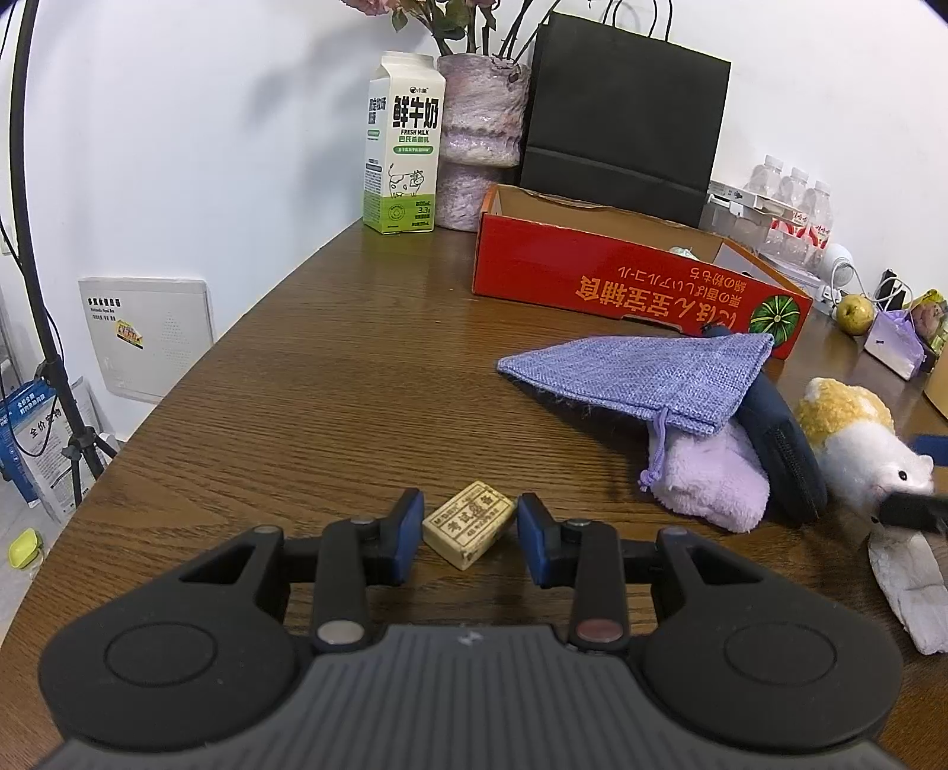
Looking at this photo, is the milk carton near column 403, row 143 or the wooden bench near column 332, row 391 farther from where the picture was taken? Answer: The milk carton
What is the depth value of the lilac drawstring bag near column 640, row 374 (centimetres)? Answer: Approx. 21.4 centimetres
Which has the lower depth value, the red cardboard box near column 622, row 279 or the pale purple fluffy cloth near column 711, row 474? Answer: The pale purple fluffy cloth
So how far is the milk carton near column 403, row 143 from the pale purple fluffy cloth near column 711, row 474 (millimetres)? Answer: Approx. 469 millimetres
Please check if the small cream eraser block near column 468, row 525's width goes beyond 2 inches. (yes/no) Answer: No
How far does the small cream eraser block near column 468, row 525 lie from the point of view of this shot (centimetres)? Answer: Approx. 15.1 centimetres
